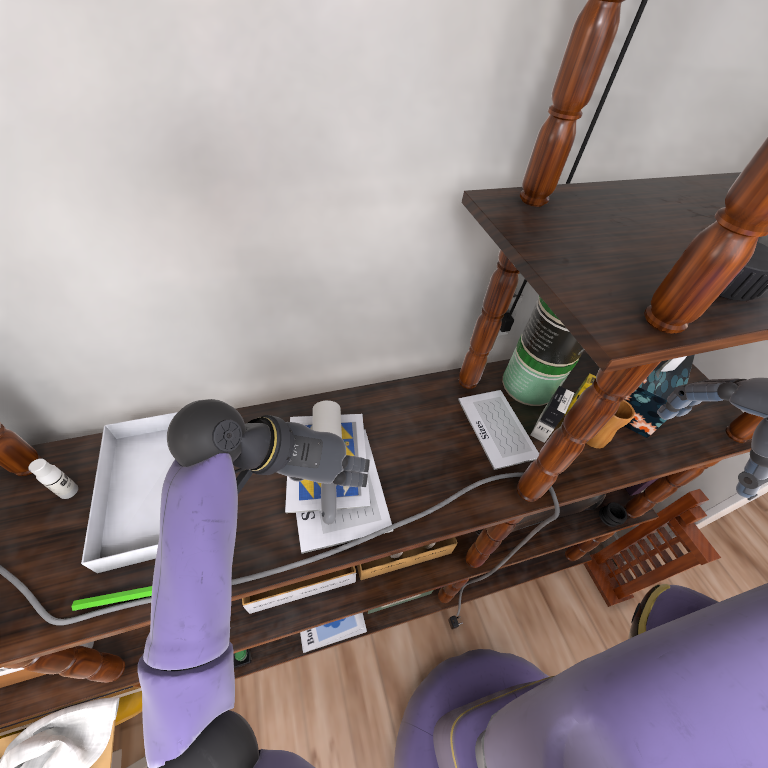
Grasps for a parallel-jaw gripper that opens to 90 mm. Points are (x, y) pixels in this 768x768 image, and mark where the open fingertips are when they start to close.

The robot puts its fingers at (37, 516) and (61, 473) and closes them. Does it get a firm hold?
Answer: No

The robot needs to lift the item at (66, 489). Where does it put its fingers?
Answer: [[33, 487], [65, 463]]

